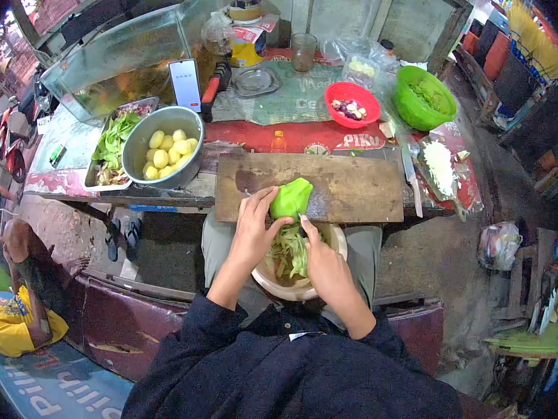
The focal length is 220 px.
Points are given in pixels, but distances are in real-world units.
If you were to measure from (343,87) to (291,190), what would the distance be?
36.0cm

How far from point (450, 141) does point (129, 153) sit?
3.148ft

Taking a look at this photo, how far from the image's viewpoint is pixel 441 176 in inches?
18.60

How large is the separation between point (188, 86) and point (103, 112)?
0.419 m

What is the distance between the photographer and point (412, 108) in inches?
19.07

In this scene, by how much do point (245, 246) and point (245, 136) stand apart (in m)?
0.291

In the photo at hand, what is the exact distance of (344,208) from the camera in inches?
17.27

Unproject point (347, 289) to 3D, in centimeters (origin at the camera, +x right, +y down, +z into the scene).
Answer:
(11.0, 13.0, 31.7)

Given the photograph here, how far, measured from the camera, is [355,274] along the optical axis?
43.9 cm

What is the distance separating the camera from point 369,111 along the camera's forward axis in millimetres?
526

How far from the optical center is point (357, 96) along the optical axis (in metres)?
0.526

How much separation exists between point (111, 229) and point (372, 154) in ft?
4.802

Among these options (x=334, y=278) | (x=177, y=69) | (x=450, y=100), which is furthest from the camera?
(x=450, y=100)

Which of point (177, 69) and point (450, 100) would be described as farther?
point (450, 100)

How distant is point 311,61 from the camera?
22.57 inches

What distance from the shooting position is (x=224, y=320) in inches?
14.43

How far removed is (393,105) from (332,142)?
0.907 feet

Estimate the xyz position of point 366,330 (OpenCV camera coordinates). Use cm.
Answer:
(14.8, 20.5, 30.1)

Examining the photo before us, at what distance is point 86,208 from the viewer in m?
1.103

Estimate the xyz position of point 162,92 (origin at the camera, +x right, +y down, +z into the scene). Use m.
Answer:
(-0.358, -0.357, 0.516)

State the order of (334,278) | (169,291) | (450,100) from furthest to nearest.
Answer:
(169,291), (450,100), (334,278)

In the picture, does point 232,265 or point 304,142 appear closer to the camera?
point 232,265

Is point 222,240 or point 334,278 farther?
point 222,240
